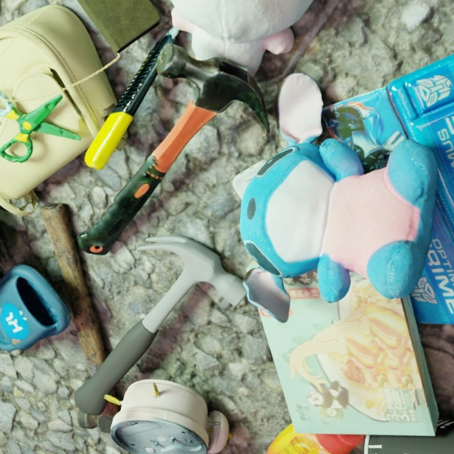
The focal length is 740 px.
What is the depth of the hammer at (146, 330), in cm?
89.6
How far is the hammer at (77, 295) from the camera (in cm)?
95.9
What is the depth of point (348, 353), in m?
0.714
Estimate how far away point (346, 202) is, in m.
0.601
